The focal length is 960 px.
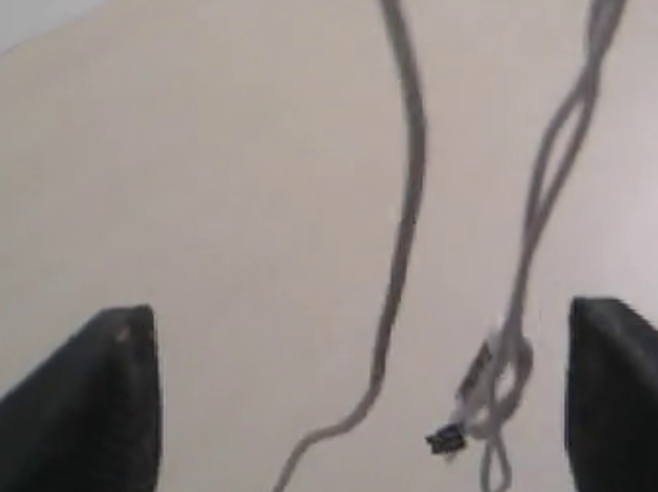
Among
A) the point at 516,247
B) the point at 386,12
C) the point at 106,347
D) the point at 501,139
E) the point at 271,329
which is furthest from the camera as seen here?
the point at 386,12

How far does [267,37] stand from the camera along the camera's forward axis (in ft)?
1.973

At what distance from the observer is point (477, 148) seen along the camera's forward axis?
535 millimetres

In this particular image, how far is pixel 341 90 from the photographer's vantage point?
56.7cm

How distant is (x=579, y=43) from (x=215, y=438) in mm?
360

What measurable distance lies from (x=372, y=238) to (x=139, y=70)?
0.191 meters

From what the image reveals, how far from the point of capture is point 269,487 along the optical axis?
1.291 feet

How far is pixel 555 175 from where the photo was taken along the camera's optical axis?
0.511 m

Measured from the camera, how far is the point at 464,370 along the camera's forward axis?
0.433m

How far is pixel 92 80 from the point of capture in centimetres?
56.3

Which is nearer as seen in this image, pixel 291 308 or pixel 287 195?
pixel 291 308

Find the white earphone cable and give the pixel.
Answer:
(415, 129)

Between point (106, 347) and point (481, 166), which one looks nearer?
point (106, 347)

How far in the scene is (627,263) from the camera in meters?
0.481

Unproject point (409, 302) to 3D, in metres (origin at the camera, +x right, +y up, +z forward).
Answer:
(0.038, -0.026, 0.459)

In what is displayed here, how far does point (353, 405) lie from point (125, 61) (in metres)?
0.274

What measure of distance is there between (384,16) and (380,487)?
329 millimetres

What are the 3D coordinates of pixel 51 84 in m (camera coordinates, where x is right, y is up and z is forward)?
(-0.163, 0.095, 0.561)
